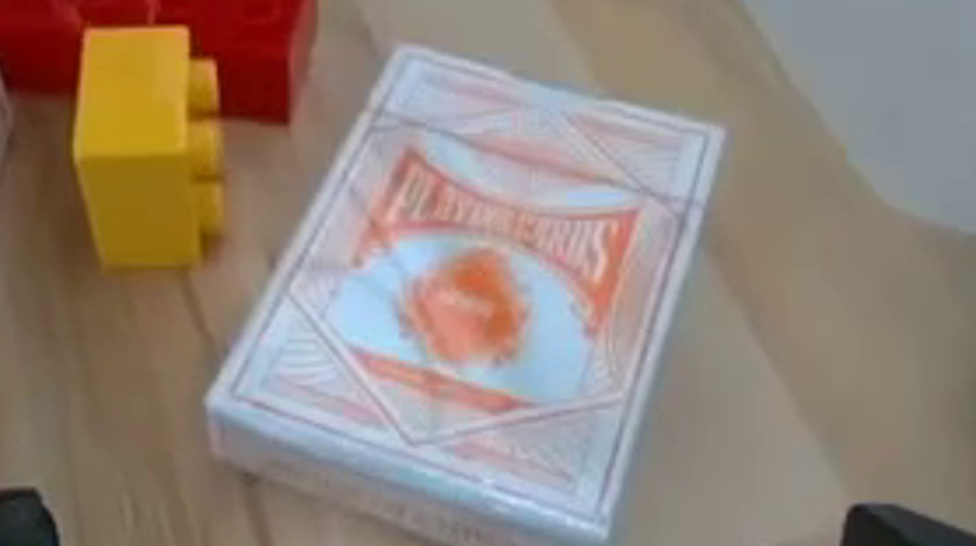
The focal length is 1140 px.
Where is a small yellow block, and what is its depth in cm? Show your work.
Pixel: (145, 134)
Opposite edges: (148, 29), (148, 264)
Span in the image = 264 - 29 = 235 px
Actual span: about 4.2 cm
Depth = focal length * actual span / span in the image = 1140 * 4.2 / 235 = 20.4 cm
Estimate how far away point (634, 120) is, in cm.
21.4
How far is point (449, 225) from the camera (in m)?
0.200
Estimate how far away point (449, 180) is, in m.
0.206
